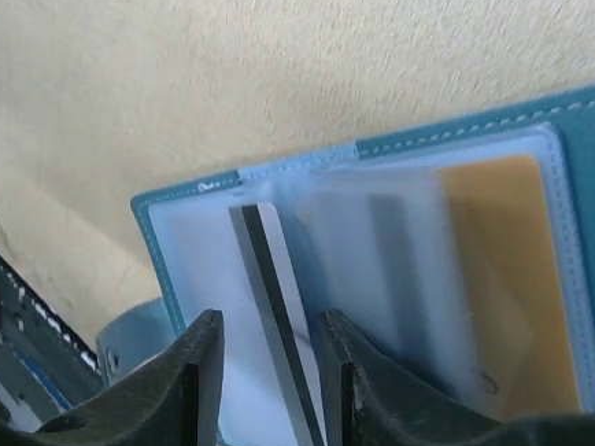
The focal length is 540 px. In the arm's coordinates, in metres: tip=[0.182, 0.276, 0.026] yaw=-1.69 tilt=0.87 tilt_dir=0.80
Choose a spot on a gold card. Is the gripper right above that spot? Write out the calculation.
Gold card: at (506, 283)
Spot straight below the gripper: (288, 310)
Gap right in the picture ≈ 0.057 m
Gap up in the picture ≈ 0.026 m
Picture right, in the arm's axes = (cos(yaw), sin(yaw)) = (cos(-1.69), sin(-1.69)) = (-0.119, -0.993)
Picture up, in the arm's axes = (-sin(yaw), cos(yaw)) = (0.993, -0.119)
Move = gap right × picture right + gap up × picture up = 0.057 × (-0.119, -0.993) + 0.026 × (0.993, -0.119) = (0.019, -0.060) m
Target = tip + move = (0.182, 0.276) + (0.019, -0.060) = (0.201, 0.216) m
Distance to move = √(0.019² + (-0.060)²) = 0.063 m
Lined up (within 0.02 m)? 0.063 ≥ 0.02, so no
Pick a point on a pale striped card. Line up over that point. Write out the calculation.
Pale striped card: at (204, 257)
Spot straight below the gripper: (288, 310)
Gap right in the picture ≈ -0.035 m
Gap up in the picture ≈ 0.007 m
Picture right, in the arm's axes = (cos(yaw), sin(yaw)) = (cos(-1.69), sin(-1.69)) = (-0.119, -0.993)
Picture up, in the arm's axes = (-sin(yaw), cos(yaw)) = (0.993, -0.119)
Move = gap right × picture right + gap up × picture up = -0.035 × (-0.119, -0.993) + 0.007 × (0.993, -0.119) = (0.011, 0.034) m
Target = tip + move = (0.182, 0.276) + (0.011, 0.034) = (0.193, 0.310) m
Distance to move = √(0.011² + 0.034²) = 0.036 m
Lined up before moving (within 0.02 m)? 0.036 ≥ 0.02, so no
